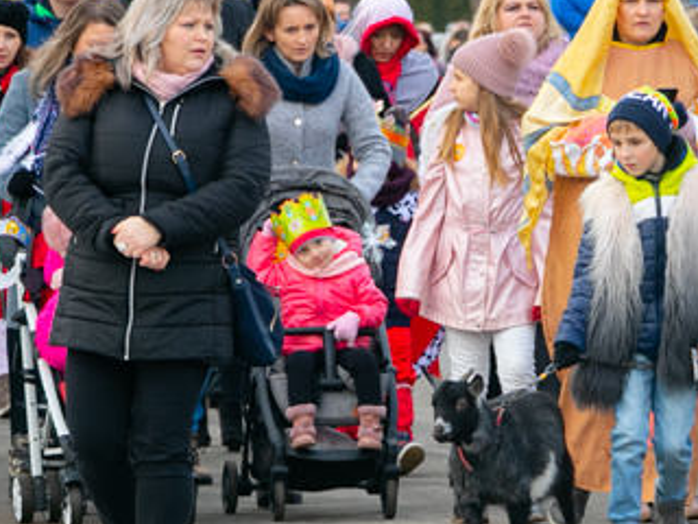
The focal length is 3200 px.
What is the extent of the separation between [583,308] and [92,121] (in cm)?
248

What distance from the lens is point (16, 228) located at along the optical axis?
1295 cm

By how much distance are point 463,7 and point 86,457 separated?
58.0m

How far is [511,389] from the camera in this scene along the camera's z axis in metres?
13.6

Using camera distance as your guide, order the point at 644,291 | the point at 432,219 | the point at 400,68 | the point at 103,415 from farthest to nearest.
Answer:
the point at 400,68 > the point at 432,219 > the point at 644,291 > the point at 103,415

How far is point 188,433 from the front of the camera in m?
9.88

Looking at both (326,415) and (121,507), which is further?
(326,415)

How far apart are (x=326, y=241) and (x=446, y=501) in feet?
4.92

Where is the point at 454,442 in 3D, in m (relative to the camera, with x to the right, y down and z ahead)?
(0.38, 0.65, 11.59)

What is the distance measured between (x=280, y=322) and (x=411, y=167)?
2.85 metres

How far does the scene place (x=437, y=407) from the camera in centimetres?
1167

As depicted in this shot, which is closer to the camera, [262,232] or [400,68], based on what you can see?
[262,232]

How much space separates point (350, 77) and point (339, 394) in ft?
5.65

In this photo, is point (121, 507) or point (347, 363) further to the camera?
point (347, 363)

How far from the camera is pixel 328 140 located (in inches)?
563

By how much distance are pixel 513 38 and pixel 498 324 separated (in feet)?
4.23

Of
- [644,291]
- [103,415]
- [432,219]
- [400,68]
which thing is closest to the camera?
[103,415]

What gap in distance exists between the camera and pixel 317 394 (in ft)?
44.0

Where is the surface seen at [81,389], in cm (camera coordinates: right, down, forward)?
(-81, 39, 983)

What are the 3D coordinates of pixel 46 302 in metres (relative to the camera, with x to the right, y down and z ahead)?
(-1.19, 0.16, 12.69)

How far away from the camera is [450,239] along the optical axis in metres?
13.8

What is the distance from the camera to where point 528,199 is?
13.2 meters

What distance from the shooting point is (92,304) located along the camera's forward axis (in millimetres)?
9739
